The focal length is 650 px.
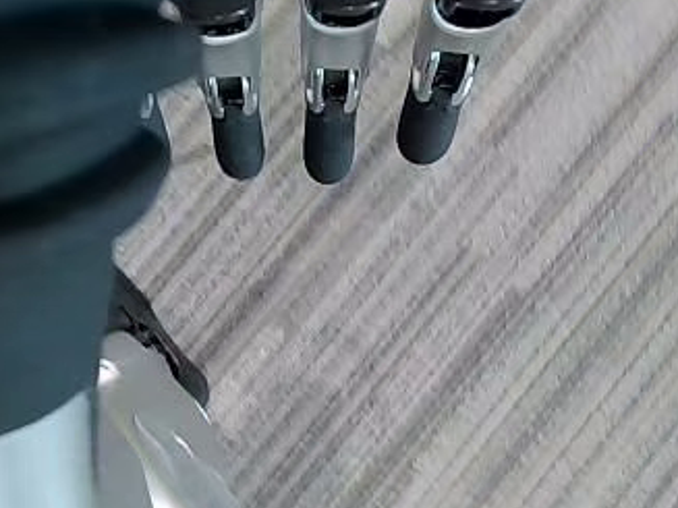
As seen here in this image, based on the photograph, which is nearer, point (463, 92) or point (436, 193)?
point (463, 92)

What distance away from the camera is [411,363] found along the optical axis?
566mm

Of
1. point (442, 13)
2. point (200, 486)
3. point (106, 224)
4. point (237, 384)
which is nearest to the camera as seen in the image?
point (106, 224)

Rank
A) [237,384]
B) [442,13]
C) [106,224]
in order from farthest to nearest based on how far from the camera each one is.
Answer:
[237,384], [442,13], [106,224]

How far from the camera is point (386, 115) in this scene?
58.0 cm

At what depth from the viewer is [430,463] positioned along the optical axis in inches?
22.20

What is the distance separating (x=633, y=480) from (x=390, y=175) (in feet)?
1.152

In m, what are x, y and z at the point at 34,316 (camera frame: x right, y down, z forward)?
(-0.029, 0.006, 0.060)

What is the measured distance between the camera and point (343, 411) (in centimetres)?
55.0

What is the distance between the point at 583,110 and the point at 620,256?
13.2 cm

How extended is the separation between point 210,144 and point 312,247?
120 mm

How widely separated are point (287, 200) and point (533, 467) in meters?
0.321

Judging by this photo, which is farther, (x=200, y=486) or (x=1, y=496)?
(x=200, y=486)

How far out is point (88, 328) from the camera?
0.226 ft

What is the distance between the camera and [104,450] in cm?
18.5

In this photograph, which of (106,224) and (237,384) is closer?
(106,224)

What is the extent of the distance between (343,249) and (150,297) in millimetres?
167

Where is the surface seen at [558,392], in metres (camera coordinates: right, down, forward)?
(0.194, 0.125, 0.594)

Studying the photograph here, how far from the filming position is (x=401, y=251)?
0.571 m

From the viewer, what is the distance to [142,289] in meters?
0.523

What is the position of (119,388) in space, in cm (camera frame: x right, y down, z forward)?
(-10.2, 6.2, 29.0)

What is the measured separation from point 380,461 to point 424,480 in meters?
0.043

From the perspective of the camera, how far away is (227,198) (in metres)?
0.544
